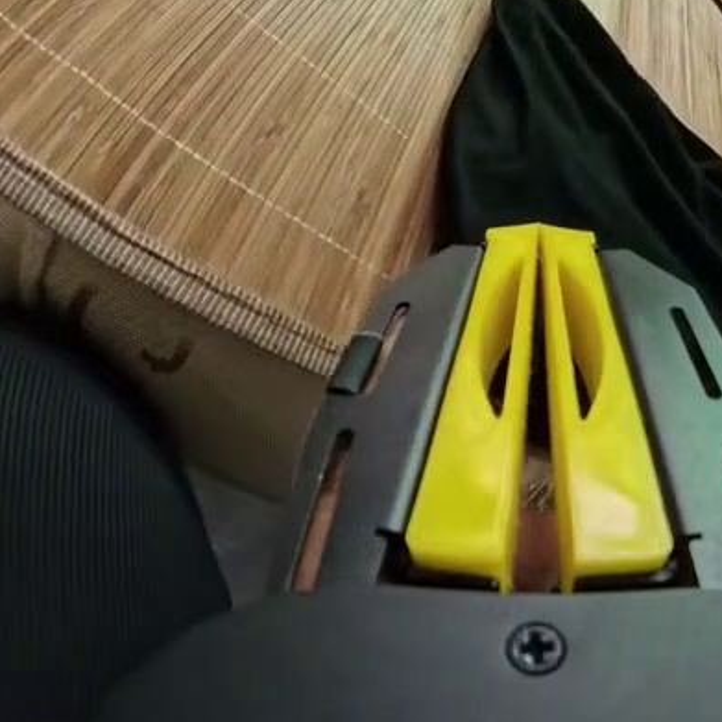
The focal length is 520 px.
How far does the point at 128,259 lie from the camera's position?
0.617ft

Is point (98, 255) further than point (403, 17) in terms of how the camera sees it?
No

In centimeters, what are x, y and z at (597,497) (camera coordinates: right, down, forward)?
(3.1, 2.0, 6.7)

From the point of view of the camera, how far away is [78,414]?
0.187m

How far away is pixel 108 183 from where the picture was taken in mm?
183

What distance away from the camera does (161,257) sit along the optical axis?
194 mm

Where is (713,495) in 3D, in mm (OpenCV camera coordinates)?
(46, 21, 61)

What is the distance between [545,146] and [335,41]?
0.135 metres

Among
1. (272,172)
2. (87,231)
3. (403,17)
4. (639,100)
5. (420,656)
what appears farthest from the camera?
(639,100)

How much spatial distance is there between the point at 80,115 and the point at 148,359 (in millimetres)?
100

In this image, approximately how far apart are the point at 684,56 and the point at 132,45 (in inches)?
23.58

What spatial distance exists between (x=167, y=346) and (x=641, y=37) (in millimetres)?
525

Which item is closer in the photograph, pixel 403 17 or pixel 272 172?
pixel 272 172

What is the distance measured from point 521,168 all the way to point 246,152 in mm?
149

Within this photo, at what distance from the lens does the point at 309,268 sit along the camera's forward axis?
220mm

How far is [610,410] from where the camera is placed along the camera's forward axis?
0.246 feet

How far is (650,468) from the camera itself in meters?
0.067

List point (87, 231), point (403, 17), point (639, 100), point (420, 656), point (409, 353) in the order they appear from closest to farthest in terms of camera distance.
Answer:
1. point (420, 656)
2. point (409, 353)
3. point (87, 231)
4. point (403, 17)
5. point (639, 100)

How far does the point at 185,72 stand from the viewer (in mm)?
198

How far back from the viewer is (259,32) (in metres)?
0.216

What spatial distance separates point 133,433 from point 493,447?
0.171m

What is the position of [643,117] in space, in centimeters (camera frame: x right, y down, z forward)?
(20.9, -18.3, 32.5)
